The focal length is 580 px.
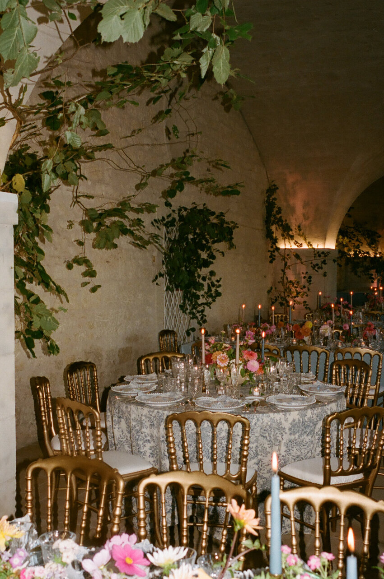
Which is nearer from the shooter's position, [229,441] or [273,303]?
[229,441]

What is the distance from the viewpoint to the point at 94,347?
6.07 m

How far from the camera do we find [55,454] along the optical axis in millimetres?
3807

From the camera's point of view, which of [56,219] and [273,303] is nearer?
[56,219]

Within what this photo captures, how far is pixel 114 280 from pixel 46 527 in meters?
3.22

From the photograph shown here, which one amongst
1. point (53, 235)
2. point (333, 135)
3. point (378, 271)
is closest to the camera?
point (53, 235)

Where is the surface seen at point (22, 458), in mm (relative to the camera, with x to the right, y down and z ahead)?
(-1421, 1420, 4844)

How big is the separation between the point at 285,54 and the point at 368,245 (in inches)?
406

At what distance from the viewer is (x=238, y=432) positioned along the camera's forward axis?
3580 millimetres

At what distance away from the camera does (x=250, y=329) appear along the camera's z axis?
482 centimetres

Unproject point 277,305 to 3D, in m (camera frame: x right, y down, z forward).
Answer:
(1.60, 0.30, 10.91)

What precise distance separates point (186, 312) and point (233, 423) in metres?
4.56

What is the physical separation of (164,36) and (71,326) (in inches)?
150

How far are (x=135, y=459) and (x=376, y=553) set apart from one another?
1.53 m

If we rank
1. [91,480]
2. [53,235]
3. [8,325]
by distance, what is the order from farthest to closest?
[53,235], [8,325], [91,480]

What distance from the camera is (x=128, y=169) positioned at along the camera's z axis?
6591 millimetres

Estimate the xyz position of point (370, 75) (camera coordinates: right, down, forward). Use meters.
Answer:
(2.39, -2.86, 7.91)

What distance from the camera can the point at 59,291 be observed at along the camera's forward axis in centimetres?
301

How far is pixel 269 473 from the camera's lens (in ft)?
11.6

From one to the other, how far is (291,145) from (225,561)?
29.7 ft

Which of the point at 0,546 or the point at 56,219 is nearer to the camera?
the point at 0,546

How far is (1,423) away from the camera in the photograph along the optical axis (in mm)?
2816

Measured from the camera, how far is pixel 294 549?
1829 mm
